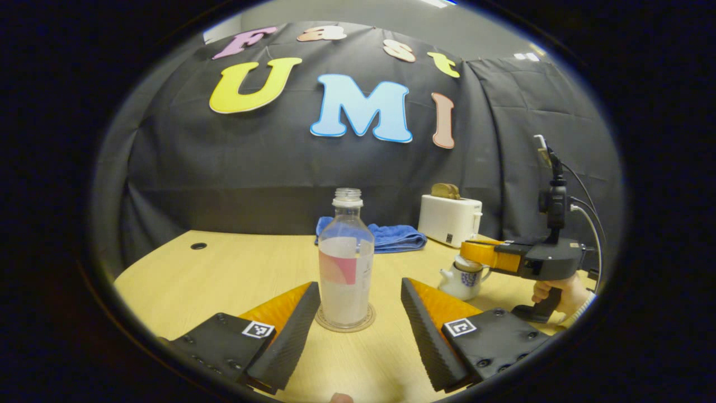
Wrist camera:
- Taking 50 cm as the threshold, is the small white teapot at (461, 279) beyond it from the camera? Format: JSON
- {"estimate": false}
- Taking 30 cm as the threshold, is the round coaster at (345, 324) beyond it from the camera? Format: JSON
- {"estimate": false}
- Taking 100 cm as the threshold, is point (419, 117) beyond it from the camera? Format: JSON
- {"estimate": false}
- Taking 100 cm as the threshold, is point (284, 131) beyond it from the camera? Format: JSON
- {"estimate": false}
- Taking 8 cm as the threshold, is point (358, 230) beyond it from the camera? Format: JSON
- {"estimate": true}
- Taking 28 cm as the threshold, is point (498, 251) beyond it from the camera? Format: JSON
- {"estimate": false}
